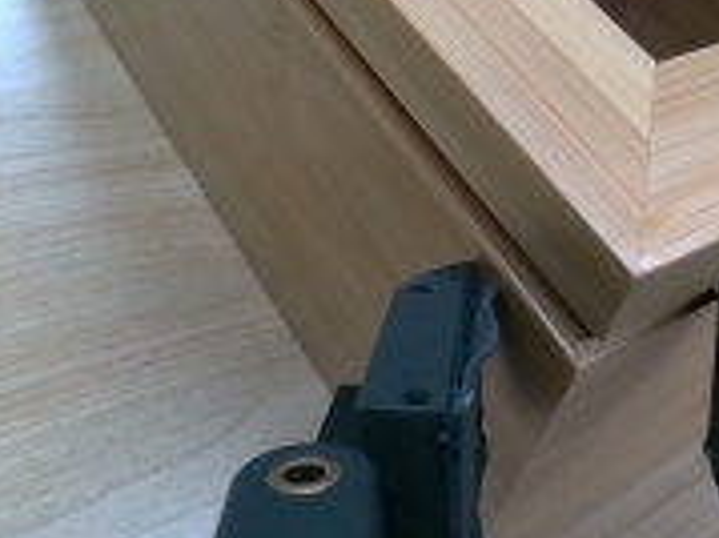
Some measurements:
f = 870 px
How far back from the lens is the spot at (612, 395)?
10.0 centimetres
Is the spot at (319, 226) nearer to the point the photo was taken from than the spot at (544, 455)? Reply YES or NO.
NO
Relative to the spot at (636, 174), how far back does the spot at (251, 375) sit?
9.0 centimetres
How far does the camera sit from the spot at (154, 22)?
19.4 centimetres
Please report the distance between the lens and the spot at (532, 323).
9.1 centimetres
I want to know how far the spot at (532, 323) is from the spot at (544, 455).
2.3 centimetres
